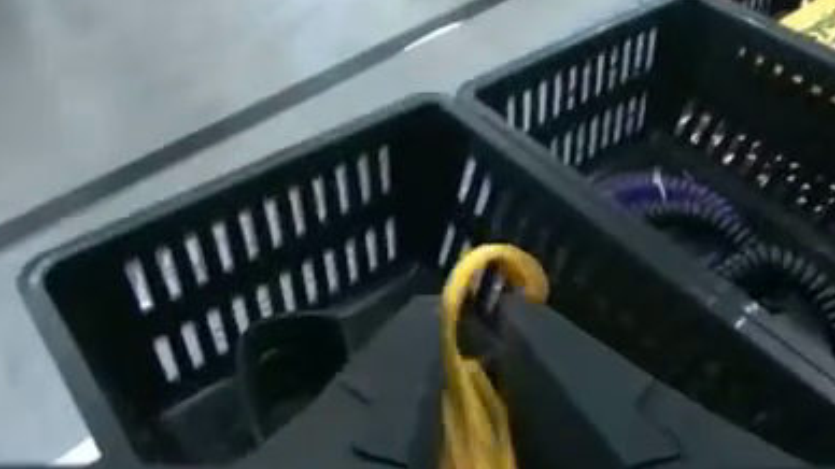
The black slotted basket located at (x=689, y=91) — how much sideways and how much up or down to line up?
A: 9.6 centimetres to the right, 0.3 centimetres up B: 9.6 centimetres to the left, 0.3 centimetres up
A
Is the black slotted basket located at (x=689, y=91) still farther away than 40 centimetres along the line the tool tip is pointing?
A: No B: Yes
A
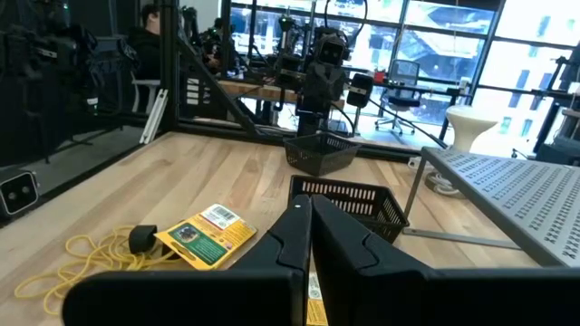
Is the black basket located at (x=367, y=200) still farther away than 10 centimetres along the line the tool tip is pointing?
A: No B: Yes
B
